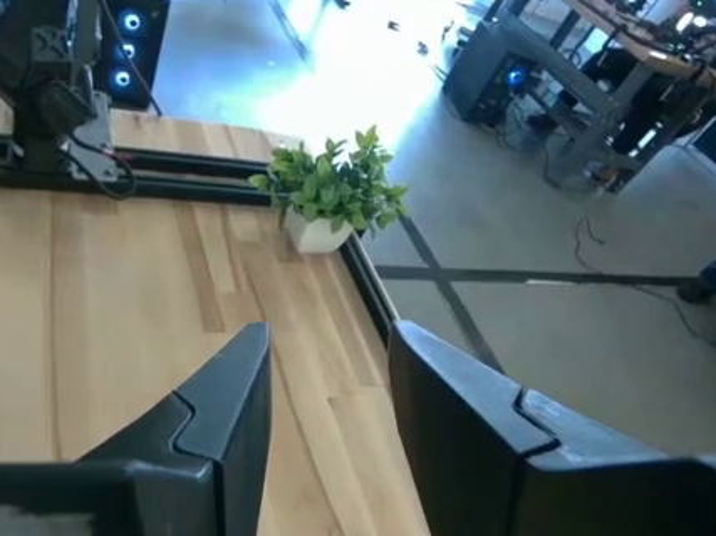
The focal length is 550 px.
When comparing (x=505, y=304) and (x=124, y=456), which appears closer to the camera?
(x=124, y=456)

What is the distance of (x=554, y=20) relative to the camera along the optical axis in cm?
366.6

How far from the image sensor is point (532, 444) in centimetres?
6.4

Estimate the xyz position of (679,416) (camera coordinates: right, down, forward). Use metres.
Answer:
(1.246, 0.579, 2.300)

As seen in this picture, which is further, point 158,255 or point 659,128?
point 659,128

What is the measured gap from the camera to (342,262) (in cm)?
70.9

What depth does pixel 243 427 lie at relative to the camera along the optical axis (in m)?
0.070

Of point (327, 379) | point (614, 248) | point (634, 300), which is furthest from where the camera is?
point (614, 248)

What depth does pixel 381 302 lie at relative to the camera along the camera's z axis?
26.16 inches

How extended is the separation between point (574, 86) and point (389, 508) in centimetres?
330.0

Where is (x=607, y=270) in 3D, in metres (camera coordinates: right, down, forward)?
(1.249, 0.011, 2.925)

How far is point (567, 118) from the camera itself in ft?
11.380

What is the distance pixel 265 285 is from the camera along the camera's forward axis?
62.0cm

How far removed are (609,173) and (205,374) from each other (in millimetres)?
3885

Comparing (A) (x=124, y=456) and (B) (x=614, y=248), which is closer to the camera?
(A) (x=124, y=456)

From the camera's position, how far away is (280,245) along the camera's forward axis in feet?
2.234

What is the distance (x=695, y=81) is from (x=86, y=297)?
11.860ft

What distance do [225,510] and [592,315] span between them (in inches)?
106.44

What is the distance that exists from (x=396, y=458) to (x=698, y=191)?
15.398ft

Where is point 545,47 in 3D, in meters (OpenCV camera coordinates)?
(1.104, -1.313, 3.363)

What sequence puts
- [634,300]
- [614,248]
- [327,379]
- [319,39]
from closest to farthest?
1. [327,379]
2. [634,300]
3. [614,248]
4. [319,39]

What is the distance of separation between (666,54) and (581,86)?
41.9 cm

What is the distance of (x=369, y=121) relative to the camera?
10.017ft
